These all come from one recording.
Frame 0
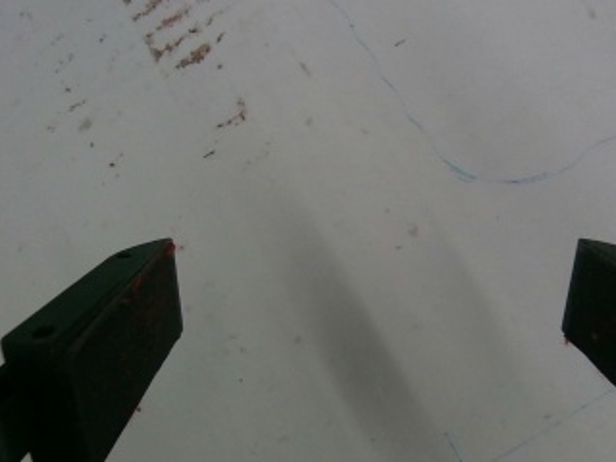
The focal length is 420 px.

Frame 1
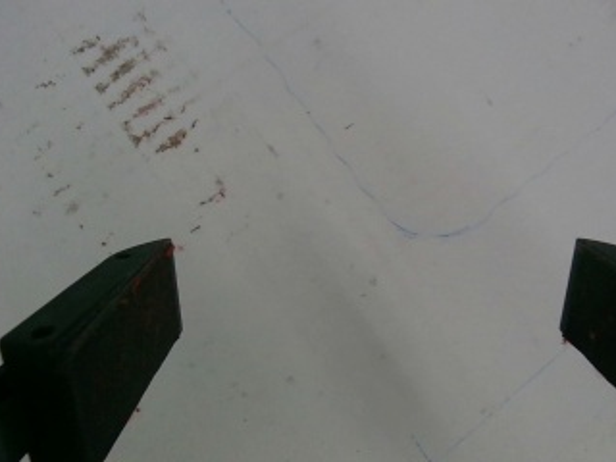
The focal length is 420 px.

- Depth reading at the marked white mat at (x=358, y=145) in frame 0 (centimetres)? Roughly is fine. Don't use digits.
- nineteen centimetres
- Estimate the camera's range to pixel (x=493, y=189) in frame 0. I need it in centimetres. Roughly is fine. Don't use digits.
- seventeen centimetres
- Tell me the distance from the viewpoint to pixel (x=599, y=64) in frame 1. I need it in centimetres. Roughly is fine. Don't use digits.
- twenty-one centimetres
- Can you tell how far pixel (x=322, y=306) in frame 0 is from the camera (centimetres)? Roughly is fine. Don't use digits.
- eighteen centimetres
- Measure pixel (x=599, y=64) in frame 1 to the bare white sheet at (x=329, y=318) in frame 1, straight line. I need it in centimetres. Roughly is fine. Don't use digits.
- twenty centimetres
